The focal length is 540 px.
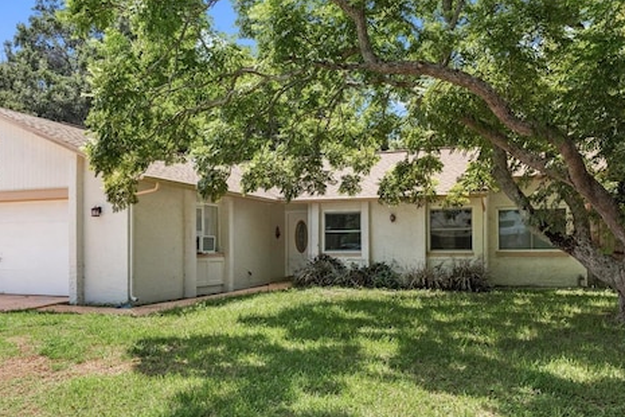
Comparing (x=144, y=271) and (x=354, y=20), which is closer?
(x=354, y=20)

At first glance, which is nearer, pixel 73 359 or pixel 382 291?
pixel 73 359

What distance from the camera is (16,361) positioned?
21.9 feet

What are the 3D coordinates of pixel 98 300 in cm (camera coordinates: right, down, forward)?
(-489, 211, 1203)

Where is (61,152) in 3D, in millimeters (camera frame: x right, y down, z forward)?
(-5906, -1305, 12475)

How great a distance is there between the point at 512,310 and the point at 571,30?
17.9 ft

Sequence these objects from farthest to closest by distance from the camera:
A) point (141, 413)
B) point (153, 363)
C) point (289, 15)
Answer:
point (289, 15)
point (153, 363)
point (141, 413)

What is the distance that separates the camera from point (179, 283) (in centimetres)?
1364

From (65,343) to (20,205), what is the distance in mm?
7471

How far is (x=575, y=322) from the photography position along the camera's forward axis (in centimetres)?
932

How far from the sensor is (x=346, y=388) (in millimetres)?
5465

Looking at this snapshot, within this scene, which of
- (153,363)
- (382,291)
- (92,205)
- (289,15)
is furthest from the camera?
(382,291)

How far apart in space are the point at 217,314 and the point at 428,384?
5.50 m

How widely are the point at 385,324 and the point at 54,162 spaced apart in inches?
341

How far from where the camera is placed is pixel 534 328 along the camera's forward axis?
8773 millimetres

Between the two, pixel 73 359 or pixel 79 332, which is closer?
pixel 73 359

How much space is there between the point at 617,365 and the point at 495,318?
135 inches

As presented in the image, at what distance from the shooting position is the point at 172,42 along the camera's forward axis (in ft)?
25.2

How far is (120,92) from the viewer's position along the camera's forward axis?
304 inches

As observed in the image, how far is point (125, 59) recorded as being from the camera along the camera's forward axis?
25.8 ft

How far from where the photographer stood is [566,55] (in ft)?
24.2

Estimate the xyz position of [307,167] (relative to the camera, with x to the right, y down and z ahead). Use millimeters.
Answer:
(-142, -997, 13246)

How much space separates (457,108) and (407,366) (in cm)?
383
